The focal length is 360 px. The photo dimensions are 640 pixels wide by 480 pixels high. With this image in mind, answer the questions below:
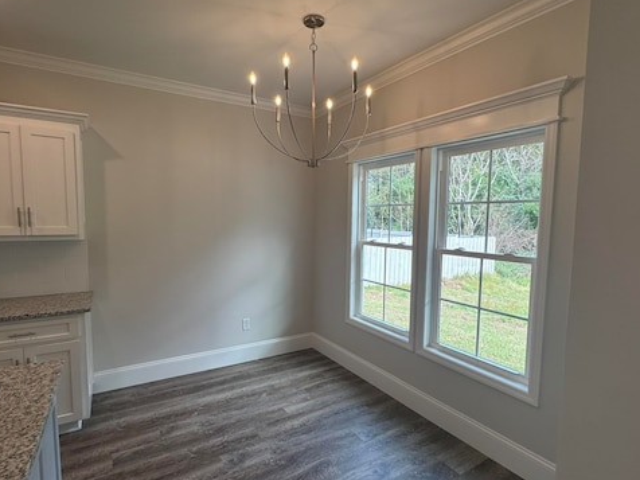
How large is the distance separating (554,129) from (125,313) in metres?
3.46

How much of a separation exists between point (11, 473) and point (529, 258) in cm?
247

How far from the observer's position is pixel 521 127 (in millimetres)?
2139

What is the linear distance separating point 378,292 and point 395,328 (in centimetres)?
40

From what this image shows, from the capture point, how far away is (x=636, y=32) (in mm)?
765

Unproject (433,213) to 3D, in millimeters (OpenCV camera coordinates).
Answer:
(861, -202, 2761)

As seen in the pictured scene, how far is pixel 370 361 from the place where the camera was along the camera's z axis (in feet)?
11.1

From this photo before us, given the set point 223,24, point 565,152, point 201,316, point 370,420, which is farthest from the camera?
point 201,316

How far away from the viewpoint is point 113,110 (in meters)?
3.00

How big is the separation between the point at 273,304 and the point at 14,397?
2.85 metres

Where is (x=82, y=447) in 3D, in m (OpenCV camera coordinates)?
(-1.60, 1.39, 2.32)

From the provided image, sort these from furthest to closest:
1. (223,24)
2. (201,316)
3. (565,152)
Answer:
(201,316) > (223,24) > (565,152)

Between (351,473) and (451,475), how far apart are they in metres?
0.60

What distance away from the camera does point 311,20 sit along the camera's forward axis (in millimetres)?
2223

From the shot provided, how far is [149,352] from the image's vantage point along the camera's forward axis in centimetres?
326

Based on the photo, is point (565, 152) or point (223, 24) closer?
point (565, 152)

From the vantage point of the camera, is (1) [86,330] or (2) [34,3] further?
(1) [86,330]

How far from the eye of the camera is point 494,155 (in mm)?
2404

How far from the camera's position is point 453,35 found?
8.07 feet

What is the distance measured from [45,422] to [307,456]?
171 centimetres

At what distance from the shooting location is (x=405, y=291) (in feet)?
10.2

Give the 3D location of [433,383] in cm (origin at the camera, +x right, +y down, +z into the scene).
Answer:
(86, 110, 274)

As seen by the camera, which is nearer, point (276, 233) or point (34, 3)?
point (34, 3)
